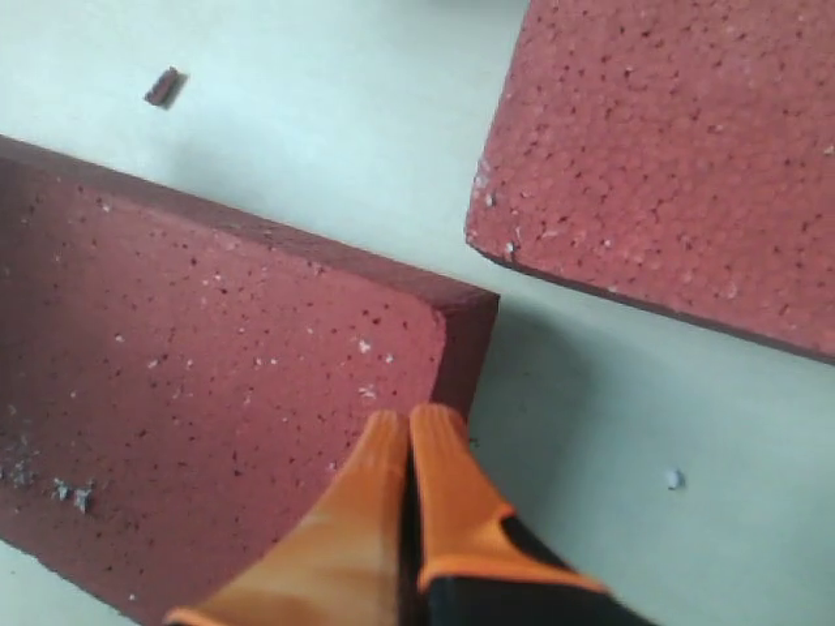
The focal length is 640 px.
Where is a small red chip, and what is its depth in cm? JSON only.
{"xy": [162, 85], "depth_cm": 26.4}
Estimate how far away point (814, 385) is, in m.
0.186
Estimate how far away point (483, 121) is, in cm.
22.1
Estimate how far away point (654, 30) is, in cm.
15.9
